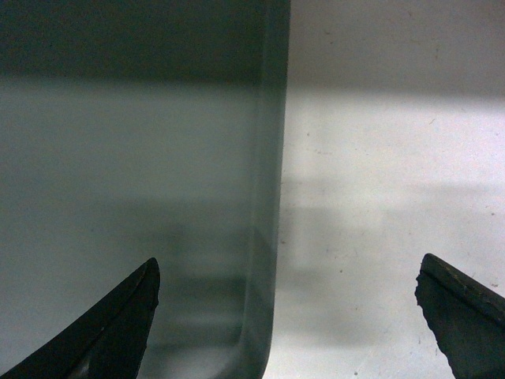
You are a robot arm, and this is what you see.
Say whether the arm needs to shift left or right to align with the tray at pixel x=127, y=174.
left

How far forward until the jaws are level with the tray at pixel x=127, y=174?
42 millimetres

